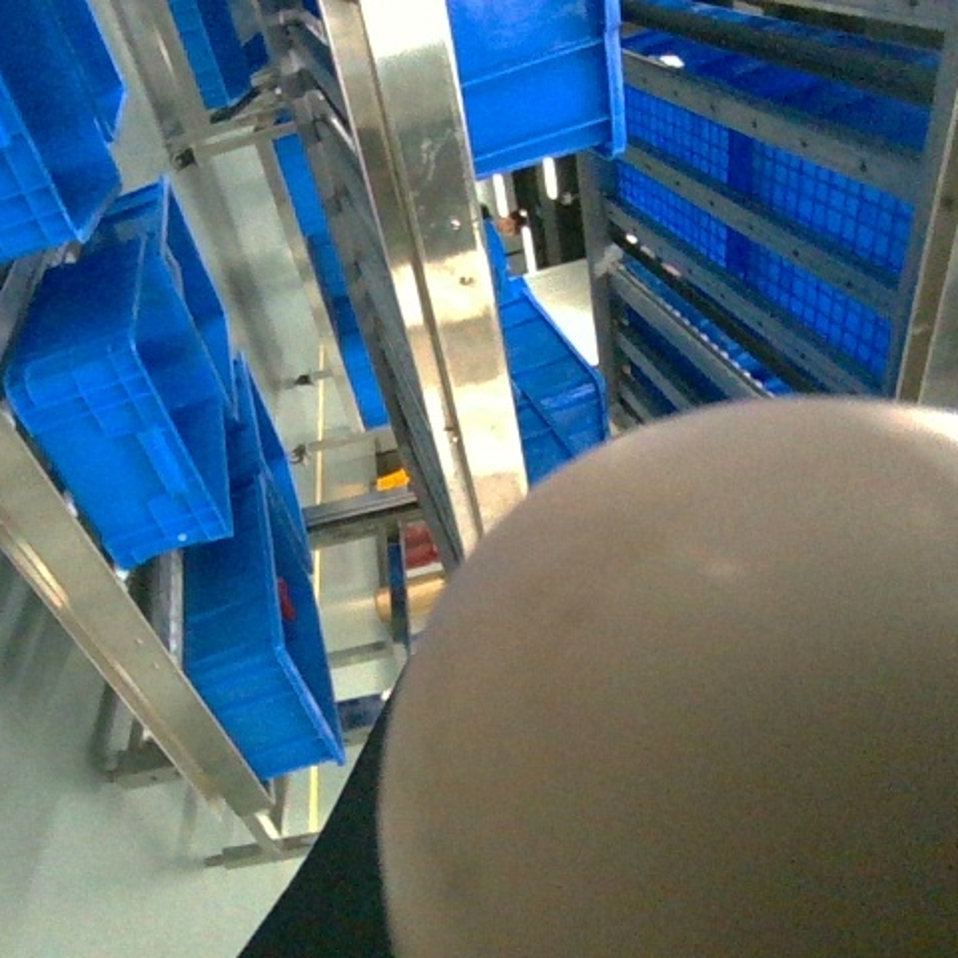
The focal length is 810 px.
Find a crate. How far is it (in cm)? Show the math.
Pixel: (541, 68)
Edge pixels: (462, 90), (622, 64)
Size in pixels = sqrt((622 - 462)^2 + (90 - 64)^2) = 162 px
Real size ≈ 14.7 cm
Depth = focal length * real size / size in pixels = 810 * 14.7 / 162 = 73.5 cm
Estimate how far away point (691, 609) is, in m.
0.074
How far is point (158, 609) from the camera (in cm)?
120.4
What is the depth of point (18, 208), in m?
0.823
